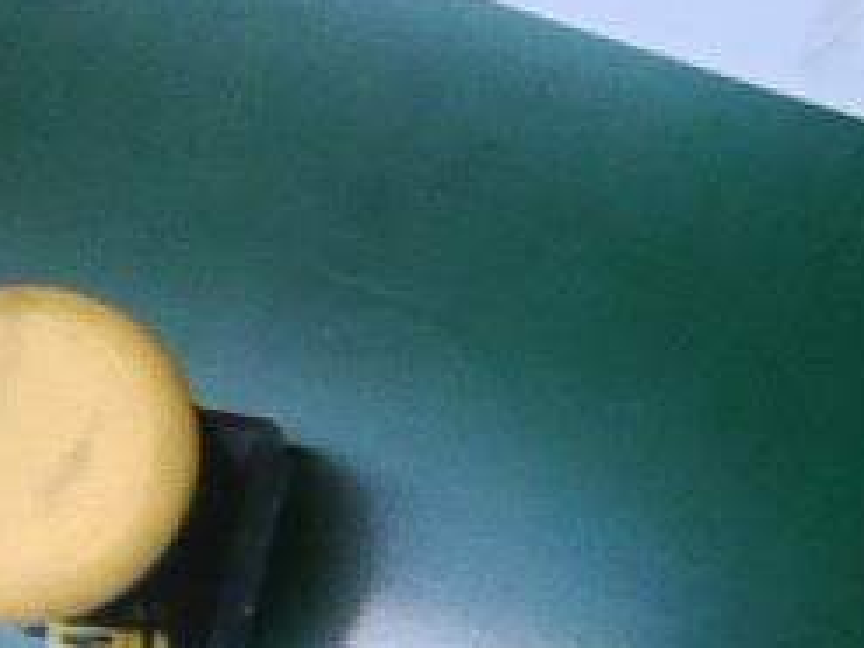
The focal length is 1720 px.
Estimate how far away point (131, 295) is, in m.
0.269
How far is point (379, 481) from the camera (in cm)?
26.6
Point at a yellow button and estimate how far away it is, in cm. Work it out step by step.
Pixel: (29, 446)
Edges: (24, 285), (24, 625)
Size in the image = 625 - 285 = 340 px
Physical size: about 3.5 cm
Depth = focal length * physical size / size in the image = 1720 * 3.5 / 340 = 17.7 cm
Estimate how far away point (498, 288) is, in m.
0.272
